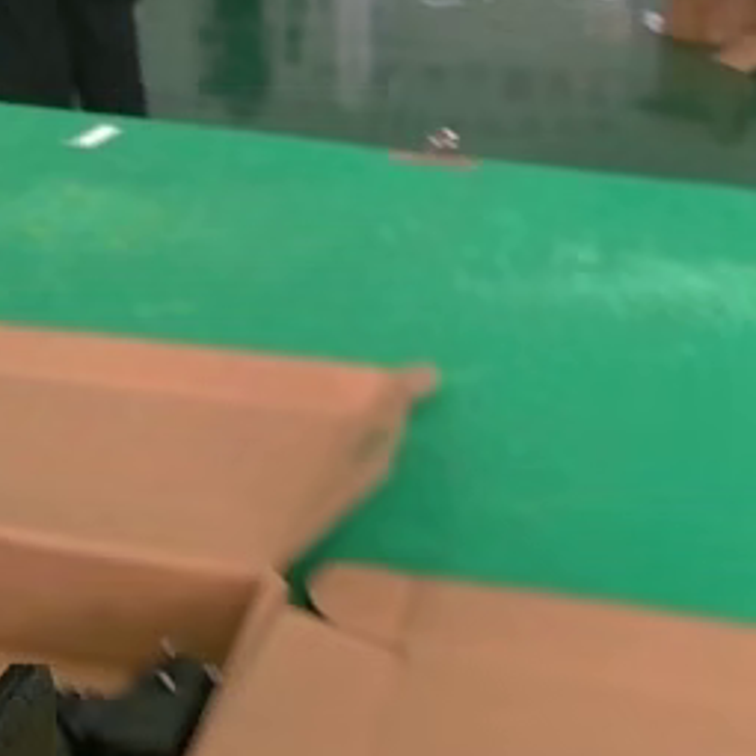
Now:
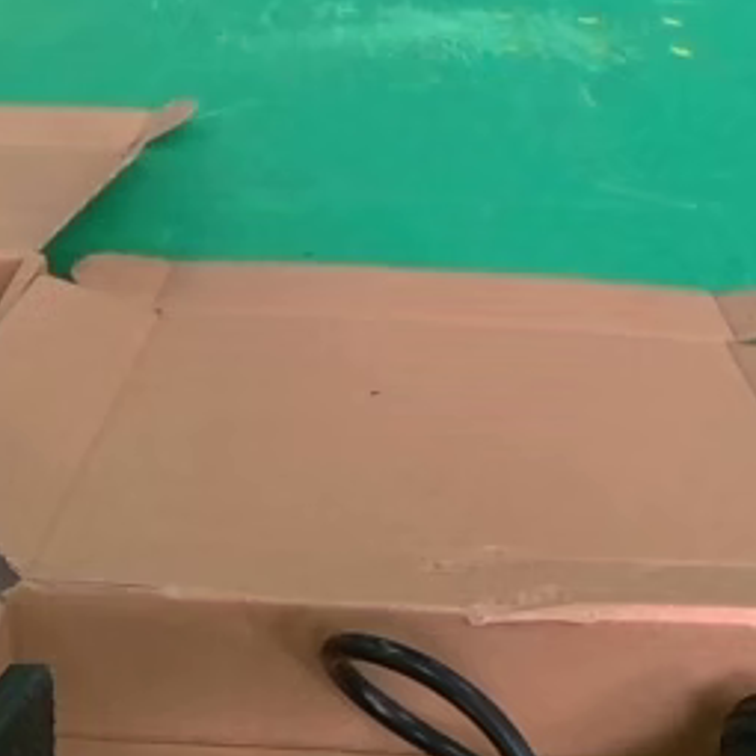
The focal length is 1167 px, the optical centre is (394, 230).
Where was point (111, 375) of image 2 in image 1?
[355, 746]
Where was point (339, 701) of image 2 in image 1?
out of view
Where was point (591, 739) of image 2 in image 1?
out of view
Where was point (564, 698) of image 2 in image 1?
out of view
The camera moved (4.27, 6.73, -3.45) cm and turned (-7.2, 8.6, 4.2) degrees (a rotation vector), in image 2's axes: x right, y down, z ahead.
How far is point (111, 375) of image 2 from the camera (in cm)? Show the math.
In image 1: (355, 746)
Lens distortion: small
Corrected for the turn = (355, 746) rotated by (7.2, -8.6, -4.2) degrees = (215, 592)
Parallax in y = 592 - 375 = 217 px
Pixels from centre = 592 - 230 = 362 px
Depth = (focal length * move down - pixels from centre * move ahead) / parallax = (1167 * 6.73 - 362 * (-3.45)) / 217 = (7853.91 - (-1248.9)) / 217 = 9102.81 / 217 = 41.9 cm
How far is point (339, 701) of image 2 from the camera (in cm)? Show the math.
In image 1: out of view, so can't triangulate
Depth by eye: about 31.6 cm
